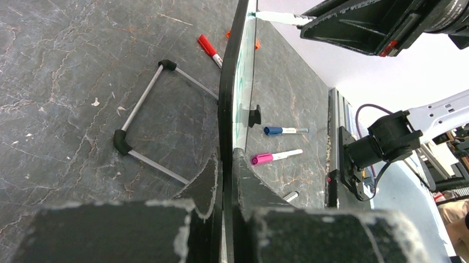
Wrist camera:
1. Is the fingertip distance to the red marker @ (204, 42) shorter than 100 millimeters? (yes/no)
No
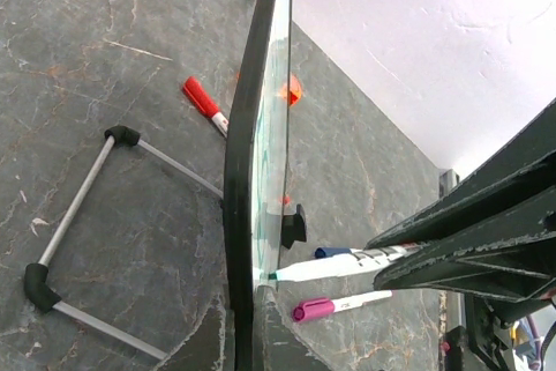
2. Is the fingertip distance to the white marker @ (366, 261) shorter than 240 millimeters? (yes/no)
Yes
